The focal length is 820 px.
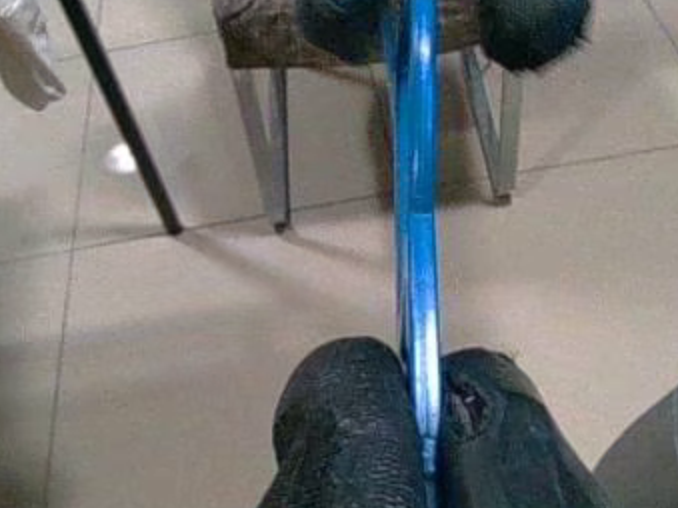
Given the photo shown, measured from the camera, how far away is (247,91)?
1131 millimetres

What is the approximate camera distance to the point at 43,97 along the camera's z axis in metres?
0.693

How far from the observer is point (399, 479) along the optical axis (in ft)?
0.220

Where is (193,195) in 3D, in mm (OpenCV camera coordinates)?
(-228, -90, 1273)

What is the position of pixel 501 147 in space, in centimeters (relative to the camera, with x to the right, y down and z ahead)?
(23.1, -15.2, 117.7)

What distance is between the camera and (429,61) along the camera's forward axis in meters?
0.122

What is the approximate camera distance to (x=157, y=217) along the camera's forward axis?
4.104 feet

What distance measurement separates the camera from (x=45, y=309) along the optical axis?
1.161 m

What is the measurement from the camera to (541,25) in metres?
0.122

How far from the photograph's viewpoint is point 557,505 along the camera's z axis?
6.5 cm

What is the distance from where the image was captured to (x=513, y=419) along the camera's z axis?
75mm

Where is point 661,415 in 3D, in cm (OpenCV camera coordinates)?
(19.6, 9.8, 48.8)
